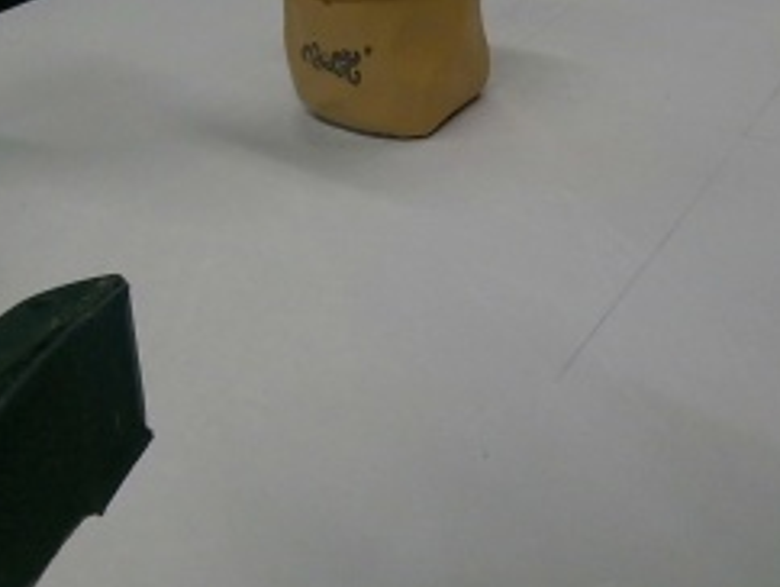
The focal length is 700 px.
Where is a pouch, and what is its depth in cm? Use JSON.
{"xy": [385, 24], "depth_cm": 25.2}
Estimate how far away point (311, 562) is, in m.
0.150
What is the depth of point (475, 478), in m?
0.159
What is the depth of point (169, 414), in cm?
18.8
